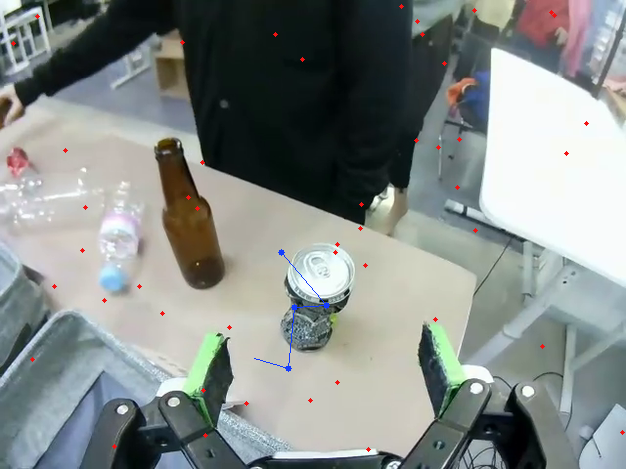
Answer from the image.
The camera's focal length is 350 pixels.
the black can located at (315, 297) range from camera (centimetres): 29
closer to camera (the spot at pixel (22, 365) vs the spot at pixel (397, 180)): spot at pixel (22, 365)
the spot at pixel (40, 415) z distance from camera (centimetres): 28
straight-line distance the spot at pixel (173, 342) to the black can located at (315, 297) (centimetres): 20
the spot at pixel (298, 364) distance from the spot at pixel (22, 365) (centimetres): 30
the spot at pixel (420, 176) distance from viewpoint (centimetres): 204
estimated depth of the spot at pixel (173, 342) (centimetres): 37
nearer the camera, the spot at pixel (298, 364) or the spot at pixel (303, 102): spot at pixel (298, 364)
